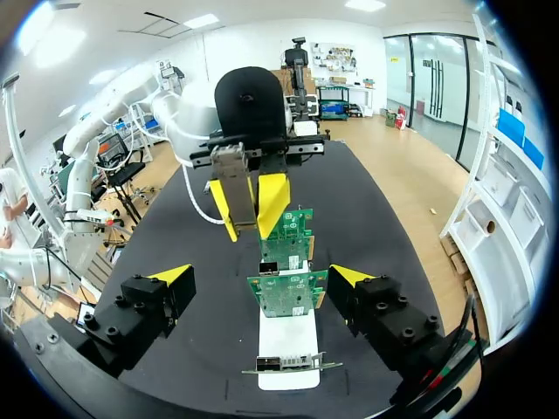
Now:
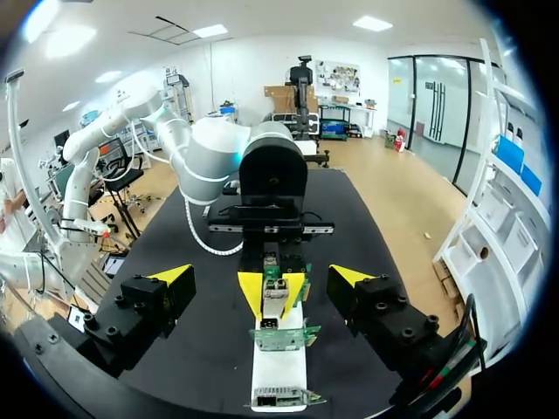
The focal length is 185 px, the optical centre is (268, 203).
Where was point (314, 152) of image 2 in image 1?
[314, 132]
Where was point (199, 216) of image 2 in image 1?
[200, 190]
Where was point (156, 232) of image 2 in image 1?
[159, 214]
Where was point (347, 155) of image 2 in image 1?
[348, 135]
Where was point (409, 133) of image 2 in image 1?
[409, 112]
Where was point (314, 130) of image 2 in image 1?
[314, 111]
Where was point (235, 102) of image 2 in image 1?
hidden
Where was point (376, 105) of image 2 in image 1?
[374, 84]
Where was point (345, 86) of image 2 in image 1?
[342, 67]
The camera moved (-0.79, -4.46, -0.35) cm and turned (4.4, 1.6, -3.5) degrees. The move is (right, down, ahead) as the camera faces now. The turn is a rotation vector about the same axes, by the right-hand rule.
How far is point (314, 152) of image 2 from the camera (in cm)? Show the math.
Match in image 1: (314, 132)
Lens distortion: too large to triangulate
Depth ≈ 209.6 cm
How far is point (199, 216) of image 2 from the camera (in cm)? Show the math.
Match in image 1: (200, 190)
Lens distortion: small
With the camera's turn undone = (200, 190) rotated by (-4.4, -1.6, 3.5) degrees = (195, 200)
Parallax in y = 200 - 216 = -16 px
Pixels from centre = 200 - 203 = -3 px
Depth = (focal length · move down - pixels from centre · move ahead) / parallax = (185 · (-4.46) - (-3) · (-0.35)) / (-16) = (-825.1 - 1.05) / (-16) = -826.15 / (-16) = 51.6 cm
